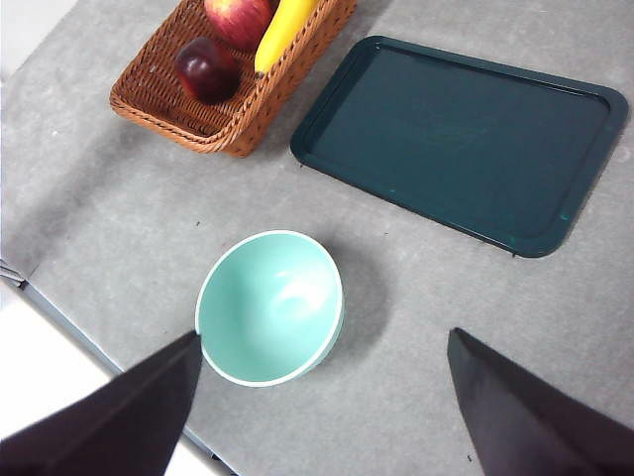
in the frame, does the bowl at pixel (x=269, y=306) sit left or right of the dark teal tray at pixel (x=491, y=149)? Left.
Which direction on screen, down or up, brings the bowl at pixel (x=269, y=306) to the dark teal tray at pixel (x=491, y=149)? Up.
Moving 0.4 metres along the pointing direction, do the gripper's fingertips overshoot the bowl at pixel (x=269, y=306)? Yes.
